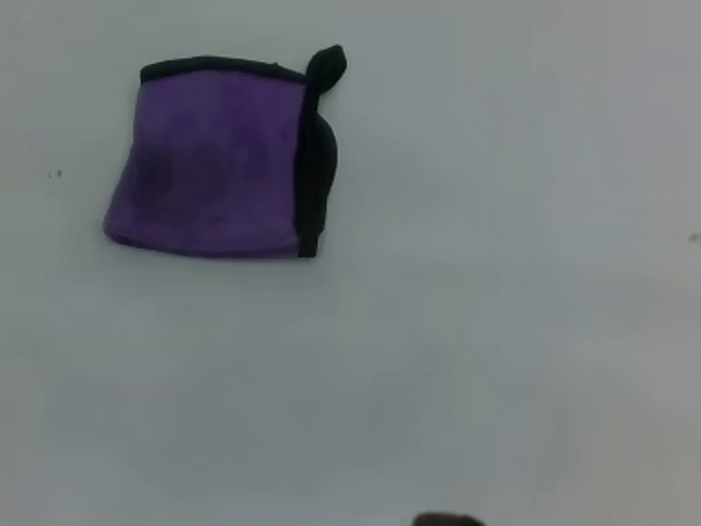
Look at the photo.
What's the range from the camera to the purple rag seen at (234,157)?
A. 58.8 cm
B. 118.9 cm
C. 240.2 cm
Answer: A. 58.8 cm
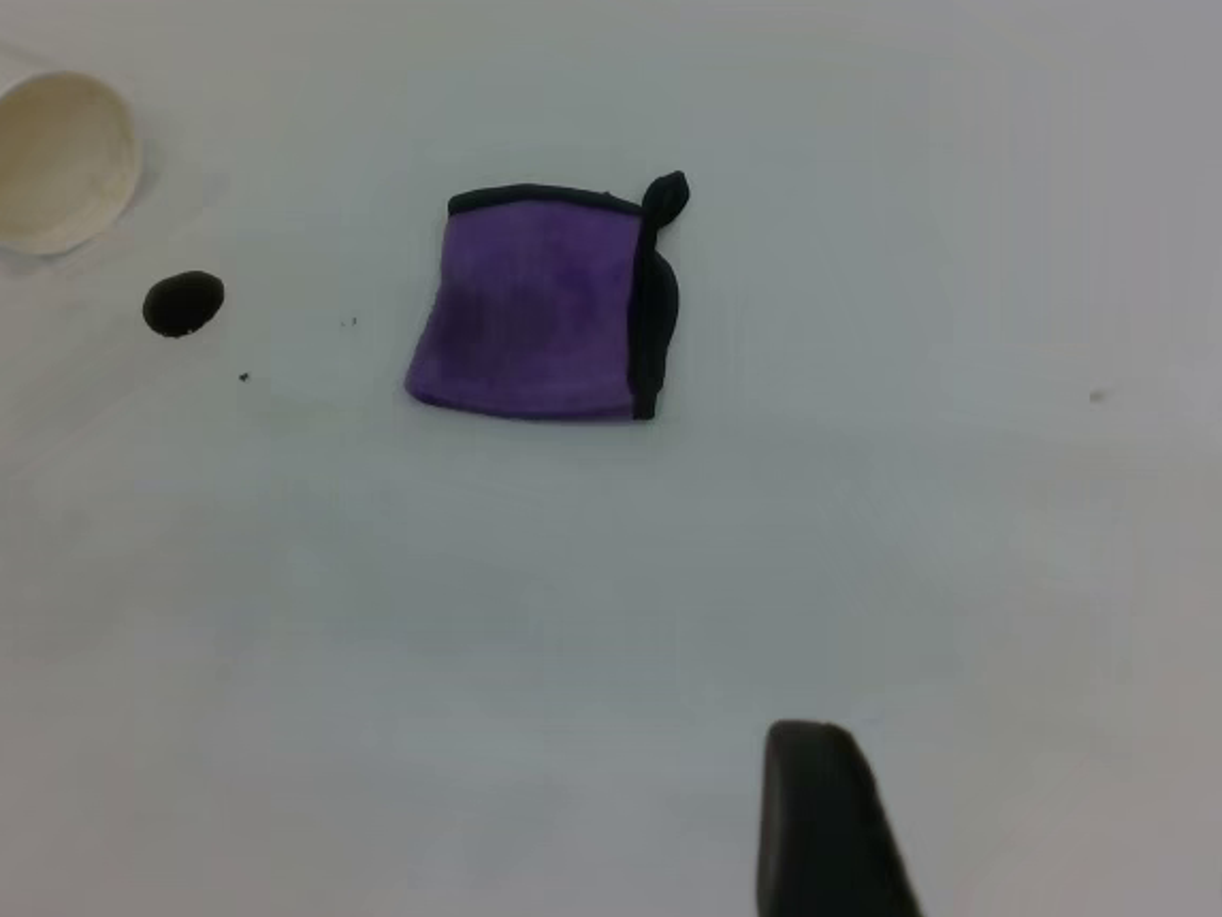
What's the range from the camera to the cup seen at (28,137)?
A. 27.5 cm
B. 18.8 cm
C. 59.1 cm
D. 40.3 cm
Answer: C. 59.1 cm
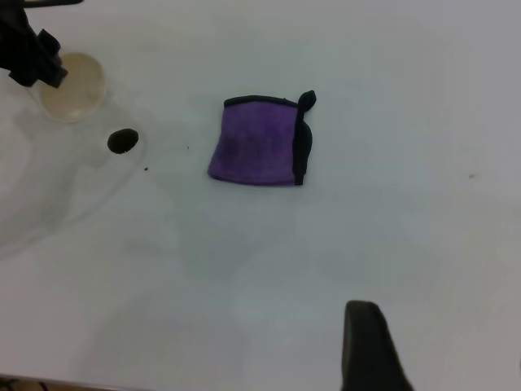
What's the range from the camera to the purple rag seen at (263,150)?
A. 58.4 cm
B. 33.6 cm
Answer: A. 58.4 cm
